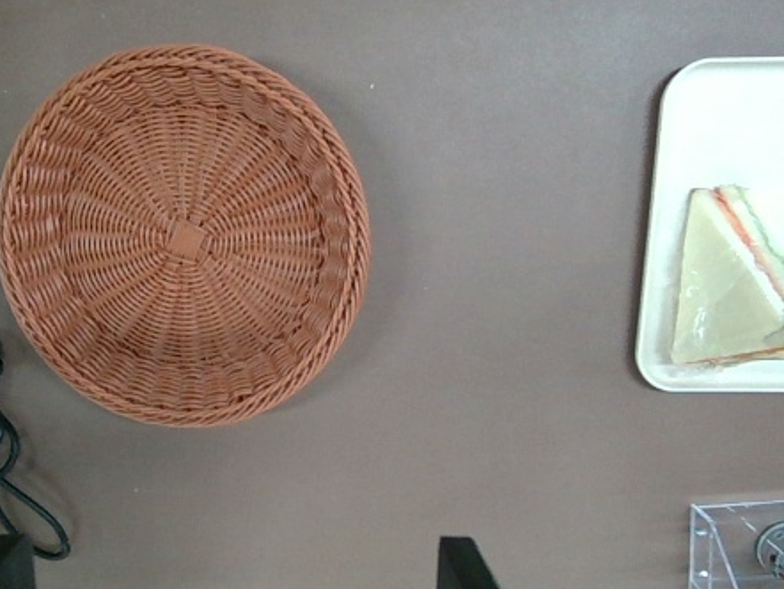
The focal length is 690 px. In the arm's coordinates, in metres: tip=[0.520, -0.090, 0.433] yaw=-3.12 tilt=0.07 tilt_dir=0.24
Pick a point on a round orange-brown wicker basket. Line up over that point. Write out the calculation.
Round orange-brown wicker basket: pixel (183, 224)
Going straight down, the gripper lands at: (310, 299)
Gap right in the image ≈ -0.105 m
Gap up in the image ≈ 0.061 m
Image right, in the arm's axes = (cos(yaw), sin(yaw)) = (cos(-3.12), sin(-3.12)) = (-1.000, -0.022)
Image up, in the arm's axes = (-sin(yaw), cos(yaw)) = (0.022, -1.000)
Move = gap right × image right + gap up × image up = -0.105 × (-1.000, -0.022) + 0.061 × (0.022, -1.000) = (0.106, -0.059) m
Goal = tip + move = (0.520, -0.090) + (0.106, -0.059) = (0.626, -0.149) m
Distance to move = √(0.106² + (-0.059)²) = 0.121 m
Already lined up (within 0.02 m)? 0.121 ≥ 0.02, so no
